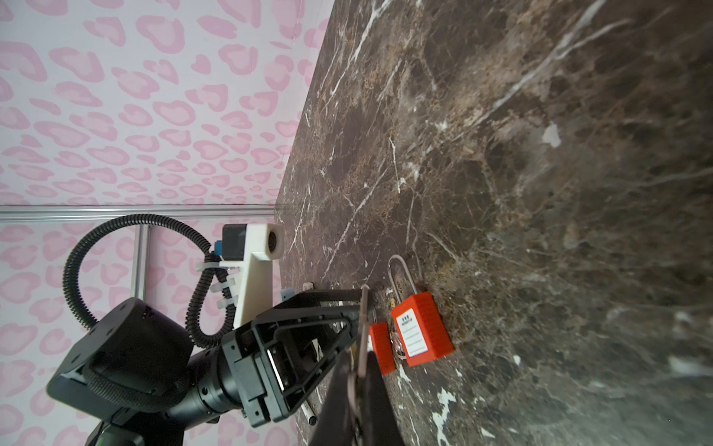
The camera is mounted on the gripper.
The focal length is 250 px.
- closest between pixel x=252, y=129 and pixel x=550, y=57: Pixel x=550, y=57
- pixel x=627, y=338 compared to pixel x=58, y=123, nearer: Pixel x=627, y=338
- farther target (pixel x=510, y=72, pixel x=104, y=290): Pixel x=104, y=290
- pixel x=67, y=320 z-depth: 65.2 cm
